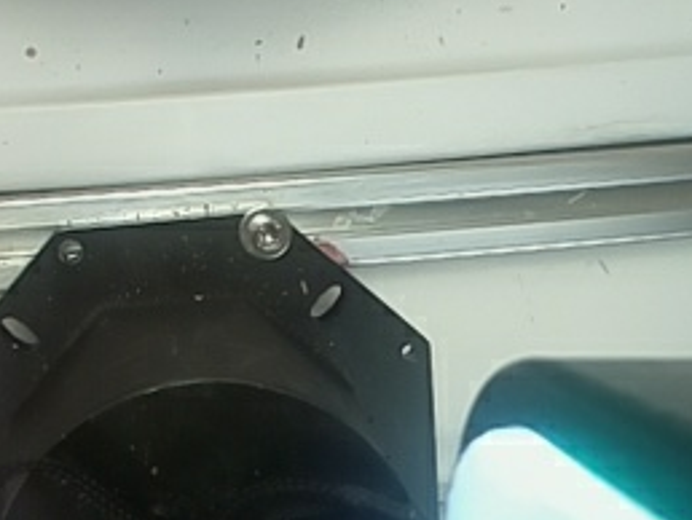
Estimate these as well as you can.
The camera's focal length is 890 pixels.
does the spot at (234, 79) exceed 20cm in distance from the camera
yes
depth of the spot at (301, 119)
27.2cm
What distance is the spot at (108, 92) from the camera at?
25.8cm
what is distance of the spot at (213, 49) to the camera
26.4cm
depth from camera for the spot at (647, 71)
29.7cm
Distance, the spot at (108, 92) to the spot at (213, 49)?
3.4cm
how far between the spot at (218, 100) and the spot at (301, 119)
2.6cm
